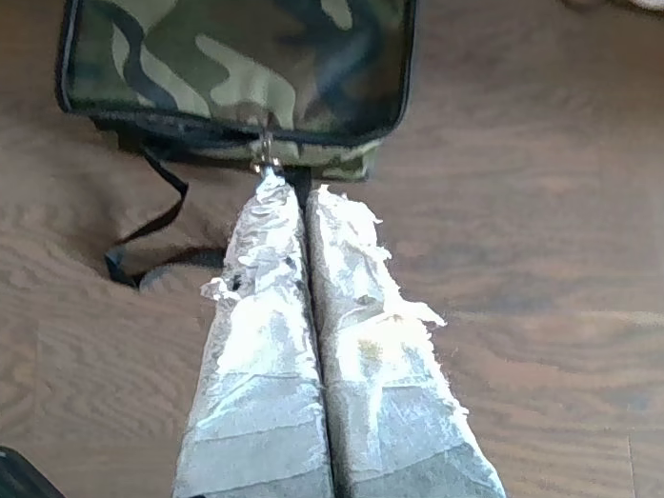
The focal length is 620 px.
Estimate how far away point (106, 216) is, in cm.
68.7
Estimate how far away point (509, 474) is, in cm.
61.0
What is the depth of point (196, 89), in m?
0.525
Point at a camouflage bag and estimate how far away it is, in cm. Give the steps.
Position in the image: (237, 33)
Opposite edges: (57, 101), (406, 109)
Apparent span = √((406 − 57)² + (109 − 101)²) = 349 px
True span ≈ 30.1 cm
Distance from the camera = focal length × true span / apparent span = 620 × 30.1 / 349 = 53.5 cm
